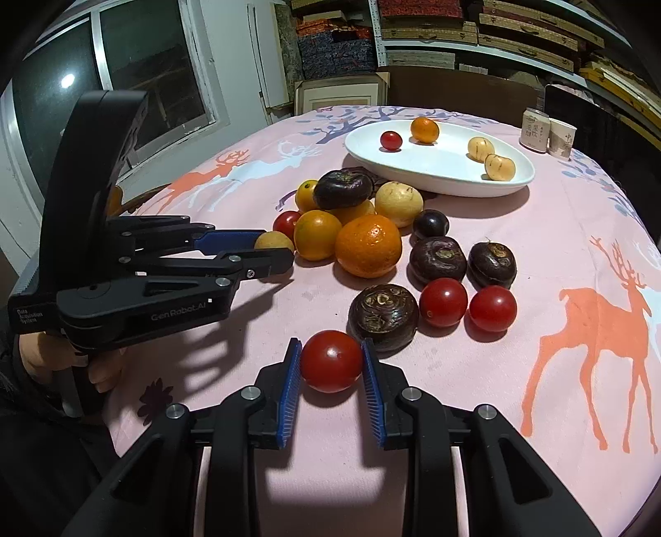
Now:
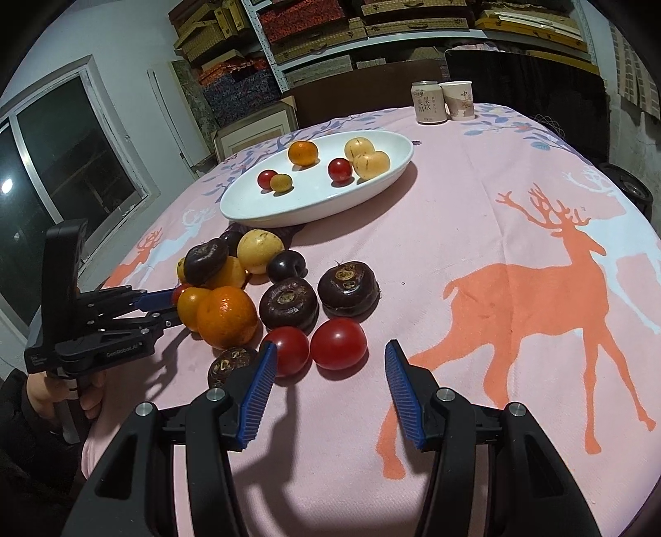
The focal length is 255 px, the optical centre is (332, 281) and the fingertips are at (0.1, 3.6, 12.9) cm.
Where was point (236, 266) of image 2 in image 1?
[371, 210]
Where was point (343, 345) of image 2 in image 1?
[501, 310]
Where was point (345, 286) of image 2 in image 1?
[500, 262]
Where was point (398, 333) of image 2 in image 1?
[530, 315]
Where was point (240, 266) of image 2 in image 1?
[376, 211]
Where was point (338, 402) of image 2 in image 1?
[489, 361]
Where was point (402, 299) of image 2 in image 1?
[529, 289]
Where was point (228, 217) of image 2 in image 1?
[360, 157]
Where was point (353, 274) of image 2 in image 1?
[504, 254]
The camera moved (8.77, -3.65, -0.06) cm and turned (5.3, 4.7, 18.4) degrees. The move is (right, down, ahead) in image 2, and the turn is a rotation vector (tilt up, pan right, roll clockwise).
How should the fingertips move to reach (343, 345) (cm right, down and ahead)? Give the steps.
Same point in image 1: (501, 310)
Lens distortion: too large to triangulate
Estimated depth ≈ 13.0 cm
Right of the camera = (x - centre x) * depth / focal length = (343 - 332) * 13.0 / 255 = 0.6 cm
Down from the camera = (y - centre y) * depth / focal length = (345 - 281) * 13.0 / 255 = 3.3 cm
Offset = (right, down, depth) - fingertips = (0.6, 3.3, 13.0) - (0.1, 3.6, 12.9) = (0.5, -0.3, 0.1) cm
Would the fingertips close on that exact spot? yes
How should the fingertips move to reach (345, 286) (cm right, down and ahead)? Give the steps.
Same point in image 1: (500, 262)
Lens distortion: too large to triangulate
Estimated depth ≈ 15.8 cm
Right of the camera = (x - centre x) * depth / focal length = (345 - 332) * 15.8 / 255 = 0.8 cm
Down from the camera = (y - centre y) * depth / focal length = (286 - 281) * 15.8 / 255 = 0.3 cm
Offset = (right, down, depth) - fingertips = (0.8, 0.3, 15.8) - (0.1, 3.6, 12.9) = (0.7, -3.3, 2.9) cm
Would the fingertips close on that exact spot? no
